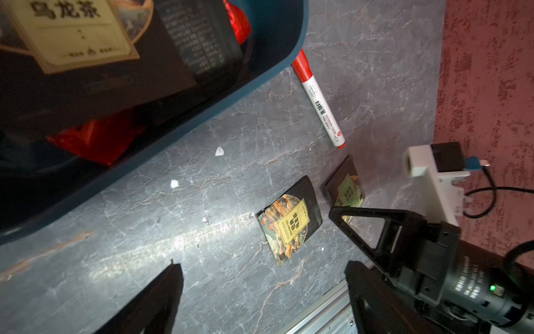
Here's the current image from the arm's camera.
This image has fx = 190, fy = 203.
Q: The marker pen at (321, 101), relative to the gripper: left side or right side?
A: right
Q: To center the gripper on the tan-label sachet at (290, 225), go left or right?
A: right
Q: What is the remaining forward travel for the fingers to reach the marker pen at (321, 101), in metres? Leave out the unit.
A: 0.179
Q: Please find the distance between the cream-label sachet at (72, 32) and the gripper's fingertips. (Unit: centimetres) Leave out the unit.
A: 13.0
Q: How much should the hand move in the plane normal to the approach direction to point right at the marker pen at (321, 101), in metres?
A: right by 0.070, up by 0.049
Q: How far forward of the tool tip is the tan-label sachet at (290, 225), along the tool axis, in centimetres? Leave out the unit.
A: 11.9
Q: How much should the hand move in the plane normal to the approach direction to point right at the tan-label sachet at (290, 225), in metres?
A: right by 0.032, down by 0.084
